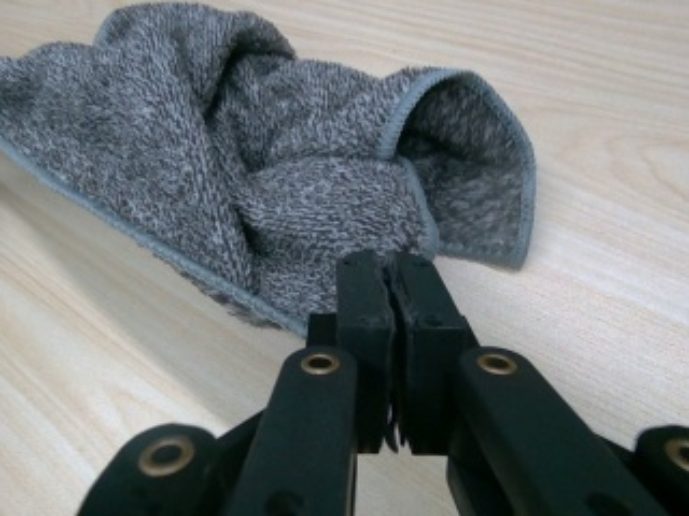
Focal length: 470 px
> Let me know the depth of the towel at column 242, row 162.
19.8 cm
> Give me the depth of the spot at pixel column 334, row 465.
5.2 cm
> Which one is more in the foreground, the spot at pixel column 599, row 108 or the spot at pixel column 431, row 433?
the spot at pixel column 431, row 433
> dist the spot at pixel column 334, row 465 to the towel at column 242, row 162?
16.4 cm
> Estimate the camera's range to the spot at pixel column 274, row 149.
19.6 cm
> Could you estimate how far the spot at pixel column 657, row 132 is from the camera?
19.7 cm
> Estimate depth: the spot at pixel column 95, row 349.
18.8 cm
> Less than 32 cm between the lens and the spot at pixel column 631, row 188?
yep
